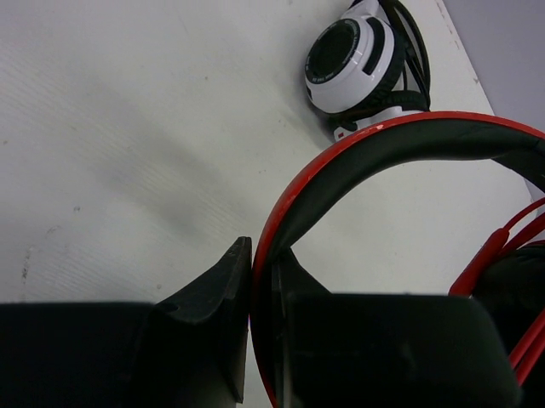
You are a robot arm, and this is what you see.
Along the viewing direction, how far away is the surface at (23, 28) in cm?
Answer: Roughly 22.0cm.
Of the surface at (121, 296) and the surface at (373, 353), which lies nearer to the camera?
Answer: The surface at (373, 353).
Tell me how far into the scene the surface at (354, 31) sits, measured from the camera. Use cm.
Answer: Roughly 29.3cm.
